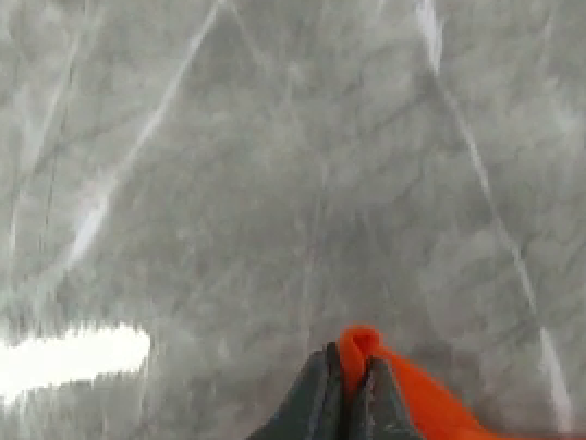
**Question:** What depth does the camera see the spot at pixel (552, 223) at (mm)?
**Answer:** 239 mm.

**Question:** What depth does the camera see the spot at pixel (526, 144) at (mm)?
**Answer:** 241 mm.

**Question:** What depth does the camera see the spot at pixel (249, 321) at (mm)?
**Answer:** 227 mm.

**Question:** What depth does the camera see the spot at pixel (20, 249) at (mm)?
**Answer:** 223 mm.

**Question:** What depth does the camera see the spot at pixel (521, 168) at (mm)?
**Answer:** 240 mm.

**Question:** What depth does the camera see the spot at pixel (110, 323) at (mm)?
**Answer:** 223 mm.

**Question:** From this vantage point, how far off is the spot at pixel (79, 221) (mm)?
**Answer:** 226 mm.

